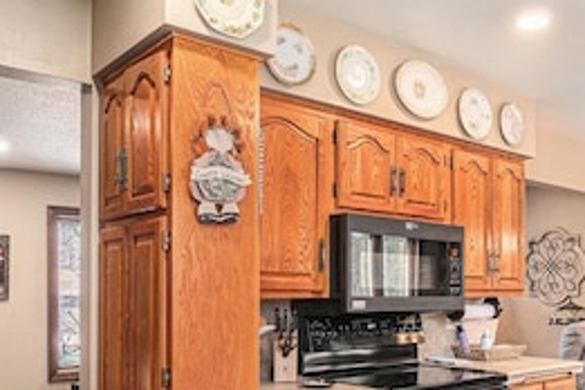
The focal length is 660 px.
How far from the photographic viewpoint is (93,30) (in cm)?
290

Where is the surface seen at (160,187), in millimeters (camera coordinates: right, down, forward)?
(-423, -12, 2378)

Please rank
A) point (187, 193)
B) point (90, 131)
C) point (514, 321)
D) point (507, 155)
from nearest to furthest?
point (187, 193)
point (90, 131)
point (507, 155)
point (514, 321)

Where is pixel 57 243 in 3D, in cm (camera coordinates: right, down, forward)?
(-217, 51, 685)

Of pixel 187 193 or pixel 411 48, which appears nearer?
pixel 187 193

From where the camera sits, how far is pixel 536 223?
271 inches

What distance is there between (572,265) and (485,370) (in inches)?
148

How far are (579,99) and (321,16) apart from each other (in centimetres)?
193

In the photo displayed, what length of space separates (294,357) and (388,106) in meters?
1.31

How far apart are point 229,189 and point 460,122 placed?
170 cm

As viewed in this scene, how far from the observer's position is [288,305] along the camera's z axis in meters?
3.18

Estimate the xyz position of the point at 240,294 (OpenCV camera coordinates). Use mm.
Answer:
(-172, 365, 2410)

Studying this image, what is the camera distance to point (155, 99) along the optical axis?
247 centimetres

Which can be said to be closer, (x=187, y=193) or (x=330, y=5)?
(x=187, y=193)

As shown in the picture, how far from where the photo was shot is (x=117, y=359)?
260cm

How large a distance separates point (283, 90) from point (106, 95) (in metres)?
0.69

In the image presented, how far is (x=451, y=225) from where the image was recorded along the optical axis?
343 cm

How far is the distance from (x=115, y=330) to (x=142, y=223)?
1.53 feet

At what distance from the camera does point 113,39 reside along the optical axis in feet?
8.92

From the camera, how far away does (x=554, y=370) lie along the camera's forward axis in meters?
3.36

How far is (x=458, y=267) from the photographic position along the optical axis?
3360mm

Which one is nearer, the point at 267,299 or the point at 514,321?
the point at 267,299

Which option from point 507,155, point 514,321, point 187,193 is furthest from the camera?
point 514,321
